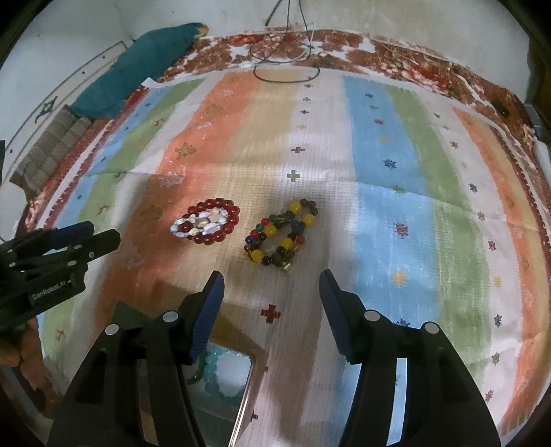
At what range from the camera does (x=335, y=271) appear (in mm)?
211

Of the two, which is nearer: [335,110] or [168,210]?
[168,210]

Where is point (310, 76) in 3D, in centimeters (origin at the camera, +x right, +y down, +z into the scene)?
(8.7, -36.9, 42.8)

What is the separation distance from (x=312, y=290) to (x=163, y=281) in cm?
17.1

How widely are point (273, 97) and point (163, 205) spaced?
1.008 feet

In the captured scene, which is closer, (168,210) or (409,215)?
(409,215)

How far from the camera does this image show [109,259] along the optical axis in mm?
232

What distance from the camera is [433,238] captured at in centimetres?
21.5

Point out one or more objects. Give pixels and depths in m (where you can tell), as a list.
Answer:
- light blue bead bracelet [214,371]
- little metal box [250,385]: 0.117 m

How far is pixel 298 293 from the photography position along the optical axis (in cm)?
20.6

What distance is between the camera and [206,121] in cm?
36.4

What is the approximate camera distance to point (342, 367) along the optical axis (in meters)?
0.161

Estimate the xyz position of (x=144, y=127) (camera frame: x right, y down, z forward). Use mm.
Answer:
(-311, -235, 397)

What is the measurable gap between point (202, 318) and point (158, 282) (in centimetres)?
17.7

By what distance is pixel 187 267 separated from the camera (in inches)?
9.01

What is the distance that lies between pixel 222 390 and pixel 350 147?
0.357 metres

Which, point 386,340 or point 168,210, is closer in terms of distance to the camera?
point 386,340

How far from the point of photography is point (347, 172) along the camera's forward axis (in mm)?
268
